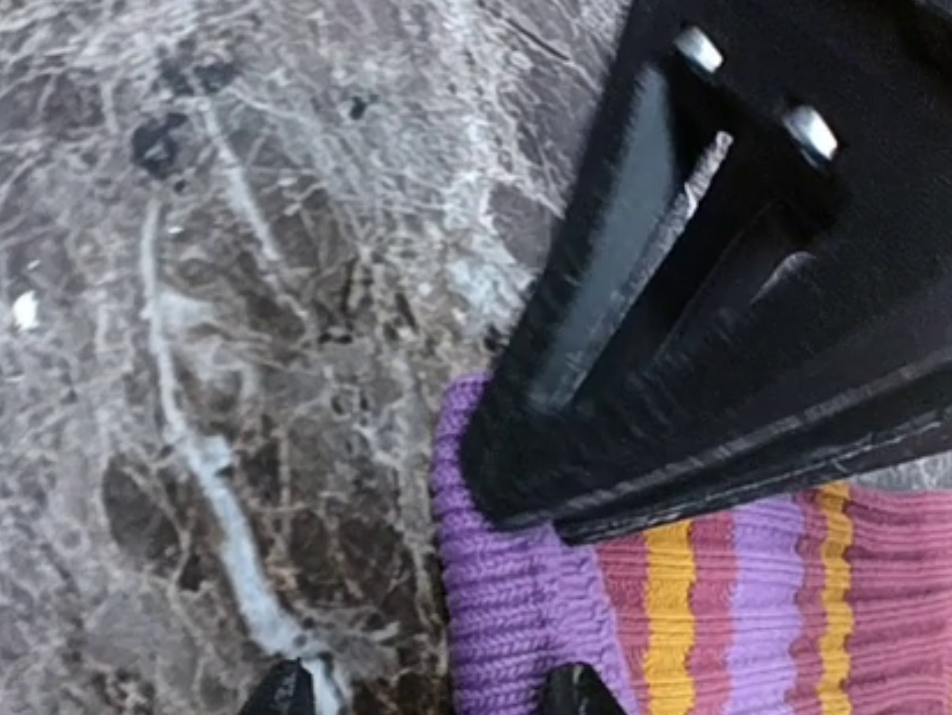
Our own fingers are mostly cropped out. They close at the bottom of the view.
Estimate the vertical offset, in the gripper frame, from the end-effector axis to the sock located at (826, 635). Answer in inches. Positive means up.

-1.3

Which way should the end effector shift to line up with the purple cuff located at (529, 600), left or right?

right

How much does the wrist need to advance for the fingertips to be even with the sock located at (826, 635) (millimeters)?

32

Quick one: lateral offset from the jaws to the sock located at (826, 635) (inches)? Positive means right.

+3.1

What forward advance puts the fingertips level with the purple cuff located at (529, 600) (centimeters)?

1.5

